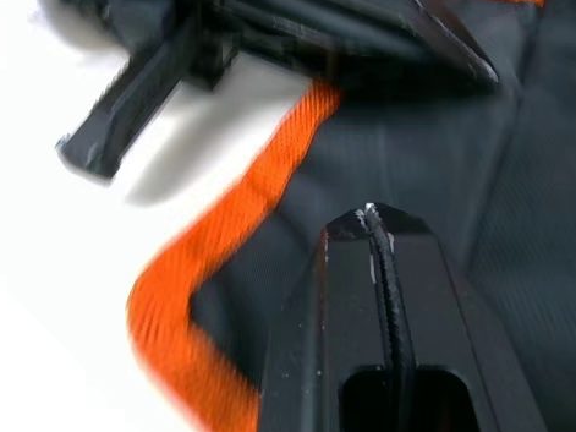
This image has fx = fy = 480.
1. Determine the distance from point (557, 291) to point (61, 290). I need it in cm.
10.8 cm
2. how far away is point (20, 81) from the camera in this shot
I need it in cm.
18.0 cm
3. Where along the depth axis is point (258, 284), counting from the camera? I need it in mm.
100 mm
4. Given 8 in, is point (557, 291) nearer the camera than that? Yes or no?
yes
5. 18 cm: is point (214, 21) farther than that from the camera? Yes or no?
no
